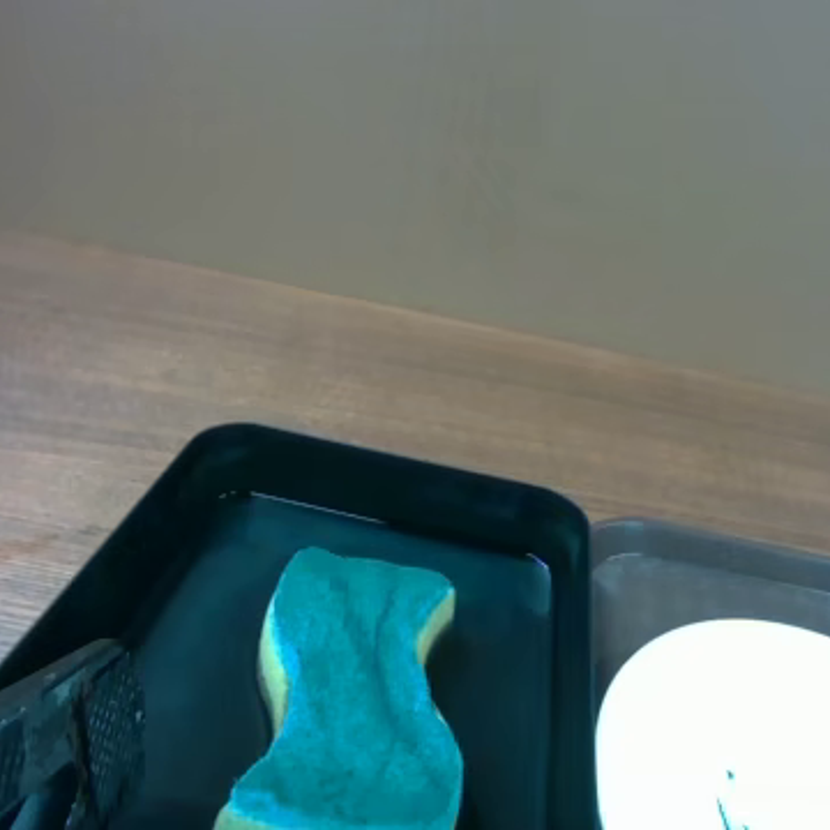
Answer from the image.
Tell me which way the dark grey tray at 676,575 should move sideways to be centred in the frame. Left
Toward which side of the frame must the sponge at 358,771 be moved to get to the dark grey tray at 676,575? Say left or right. Right
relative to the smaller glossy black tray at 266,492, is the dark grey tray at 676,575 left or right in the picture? Right
